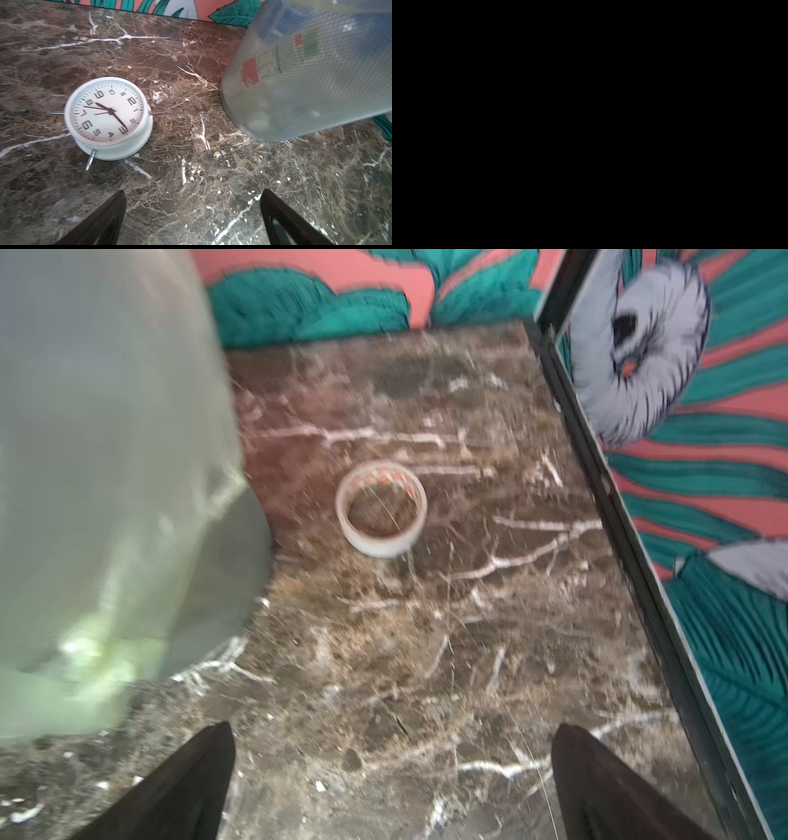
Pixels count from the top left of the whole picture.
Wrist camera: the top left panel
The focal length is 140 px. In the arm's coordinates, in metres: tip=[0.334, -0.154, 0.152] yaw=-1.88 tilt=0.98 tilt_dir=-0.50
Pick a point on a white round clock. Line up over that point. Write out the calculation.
White round clock: pixel (108, 114)
Going straight down, the gripper lands at: (166, 197)
Error right in the image ≈ -0.093 m
Error up in the image ≈ 0.097 m
Image right, in the arm's axes = (cos(yaw), sin(yaw)) = (cos(-1.88), sin(-1.88)) = (-0.304, -0.953)
Image up, in the arm's axes = (-sin(yaw), cos(yaw)) = (0.953, -0.304)
Move = error right · image right + error up · image up = -0.093 · (-0.304, -0.953) + 0.097 · (0.953, -0.304) = (0.121, 0.059) m
Goal = tip + move = (0.334, -0.154) + (0.121, 0.059) = (0.455, -0.095) m
Length of the move = √(0.121² + 0.059²) = 0.135 m
Already lined up (within 0.02 m)? 0.135 ≥ 0.02, so no
